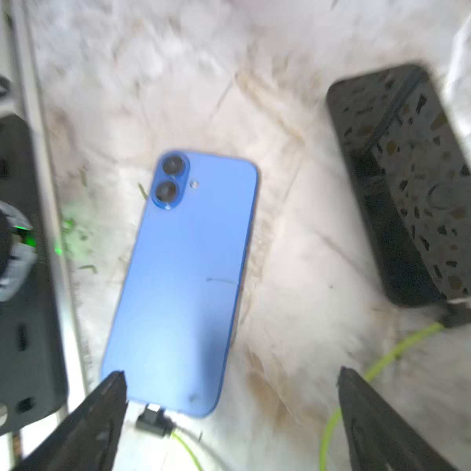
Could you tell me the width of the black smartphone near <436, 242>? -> 70 millimetres
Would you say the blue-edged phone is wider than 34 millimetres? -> yes
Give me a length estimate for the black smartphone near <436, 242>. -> 145 millimetres
